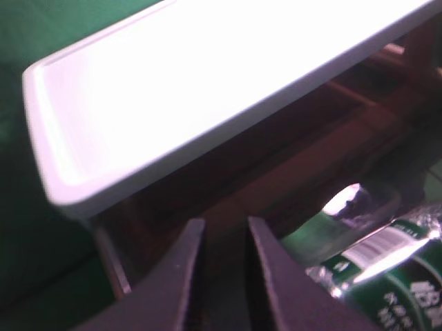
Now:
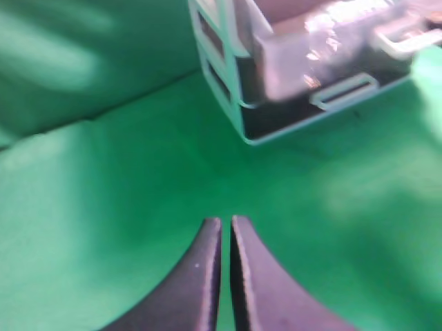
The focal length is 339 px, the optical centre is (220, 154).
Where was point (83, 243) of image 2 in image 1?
out of view
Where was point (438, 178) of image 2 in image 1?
out of view
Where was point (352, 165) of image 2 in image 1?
out of view
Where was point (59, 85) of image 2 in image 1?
out of view
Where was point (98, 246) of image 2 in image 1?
out of view
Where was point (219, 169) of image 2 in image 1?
out of view
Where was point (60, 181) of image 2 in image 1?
out of view
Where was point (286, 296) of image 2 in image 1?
on the gripper
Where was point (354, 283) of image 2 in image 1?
out of view
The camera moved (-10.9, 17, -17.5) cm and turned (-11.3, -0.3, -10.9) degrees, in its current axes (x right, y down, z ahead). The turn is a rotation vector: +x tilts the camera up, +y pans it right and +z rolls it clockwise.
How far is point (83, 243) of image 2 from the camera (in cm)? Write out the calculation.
Match in image 1: out of view, so can't triangulate
Estimated depth ≈ 51.6 cm
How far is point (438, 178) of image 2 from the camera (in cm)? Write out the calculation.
Match in image 1: out of view, so can't triangulate
Estimated depth ≈ 50.0 cm
